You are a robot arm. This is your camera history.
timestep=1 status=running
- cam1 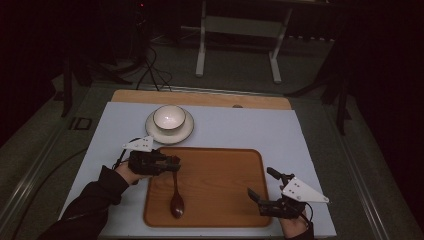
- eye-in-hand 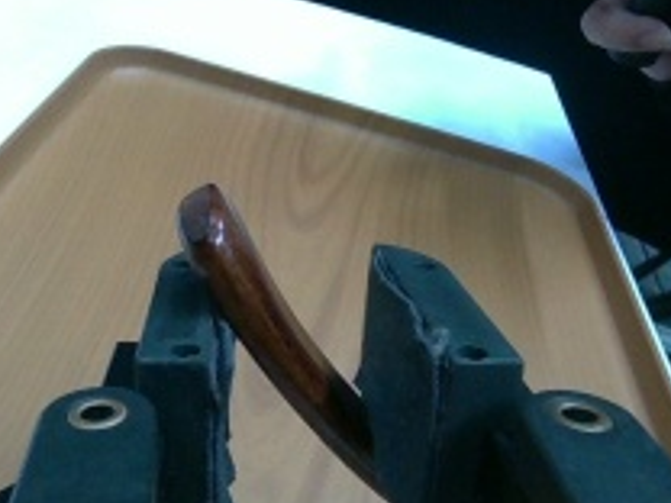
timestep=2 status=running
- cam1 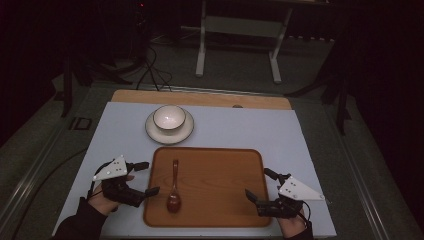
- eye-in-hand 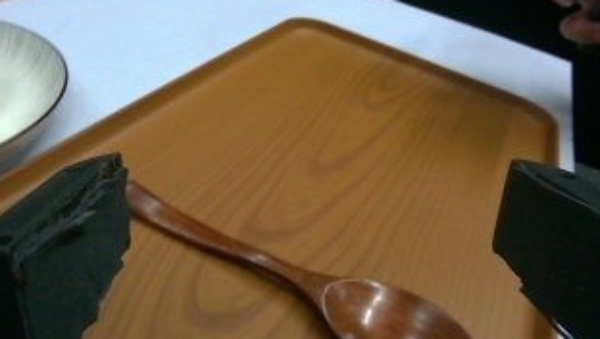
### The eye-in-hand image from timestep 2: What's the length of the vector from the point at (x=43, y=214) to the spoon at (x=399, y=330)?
~16.1 cm

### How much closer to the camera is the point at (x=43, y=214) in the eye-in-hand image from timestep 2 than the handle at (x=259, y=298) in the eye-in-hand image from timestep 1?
2.4 cm

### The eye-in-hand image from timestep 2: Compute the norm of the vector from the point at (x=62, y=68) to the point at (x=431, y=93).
~30.1 cm

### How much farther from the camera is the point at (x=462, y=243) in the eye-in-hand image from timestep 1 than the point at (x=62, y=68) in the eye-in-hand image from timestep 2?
7.5 cm

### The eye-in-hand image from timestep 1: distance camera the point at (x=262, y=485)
~19.1 cm

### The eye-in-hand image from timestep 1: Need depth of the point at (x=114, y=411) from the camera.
~6.9 cm

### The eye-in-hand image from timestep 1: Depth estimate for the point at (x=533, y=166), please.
~39.5 cm

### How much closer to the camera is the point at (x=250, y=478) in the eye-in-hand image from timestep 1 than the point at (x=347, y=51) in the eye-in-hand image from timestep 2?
22.9 cm

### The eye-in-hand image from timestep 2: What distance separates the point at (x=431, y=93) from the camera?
~38.7 cm

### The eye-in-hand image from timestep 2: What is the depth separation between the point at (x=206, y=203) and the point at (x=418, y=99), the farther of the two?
~14.4 cm

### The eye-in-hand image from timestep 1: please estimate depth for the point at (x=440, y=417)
~7.8 cm

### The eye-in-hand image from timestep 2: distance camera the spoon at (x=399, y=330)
~18.7 cm

